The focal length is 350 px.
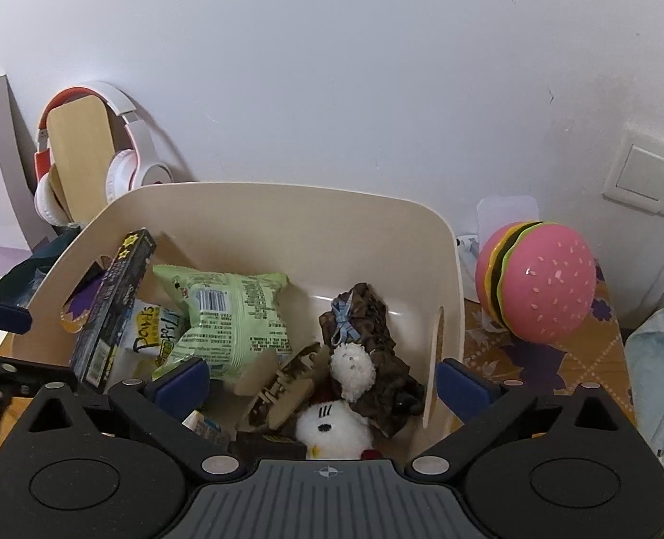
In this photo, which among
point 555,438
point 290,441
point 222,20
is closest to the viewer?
point 555,438

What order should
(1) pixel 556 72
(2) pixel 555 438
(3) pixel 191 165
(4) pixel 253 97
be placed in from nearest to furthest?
1. (2) pixel 555 438
2. (1) pixel 556 72
3. (4) pixel 253 97
4. (3) pixel 191 165

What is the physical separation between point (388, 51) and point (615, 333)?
35.9cm

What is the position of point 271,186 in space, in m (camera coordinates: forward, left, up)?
(0.269, 0.047, 0.065)

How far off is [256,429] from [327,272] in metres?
0.149

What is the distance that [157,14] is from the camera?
259 millimetres

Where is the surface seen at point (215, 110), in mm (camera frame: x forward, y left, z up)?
(338, 123, 170)

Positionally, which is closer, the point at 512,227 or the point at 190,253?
the point at 512,227

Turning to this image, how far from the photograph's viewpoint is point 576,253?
0.216 metres

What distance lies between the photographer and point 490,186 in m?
0.336

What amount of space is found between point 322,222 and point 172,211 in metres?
0.143

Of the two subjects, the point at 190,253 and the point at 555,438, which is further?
the point at 190,253

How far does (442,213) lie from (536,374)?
0.195 metres

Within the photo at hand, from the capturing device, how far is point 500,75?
0.831 ft

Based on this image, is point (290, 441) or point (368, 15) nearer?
point (290, 441)

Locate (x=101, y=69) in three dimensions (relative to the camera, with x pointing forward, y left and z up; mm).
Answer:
(307, 270, 241)

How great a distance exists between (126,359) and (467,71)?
1.198ft

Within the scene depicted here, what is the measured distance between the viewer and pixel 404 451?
209 millimetres

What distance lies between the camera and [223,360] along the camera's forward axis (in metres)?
0.225

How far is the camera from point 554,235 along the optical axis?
0.222 m

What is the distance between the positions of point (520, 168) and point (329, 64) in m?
0.210

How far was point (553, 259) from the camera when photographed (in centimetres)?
21.6

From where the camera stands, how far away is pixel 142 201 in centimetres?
29.5
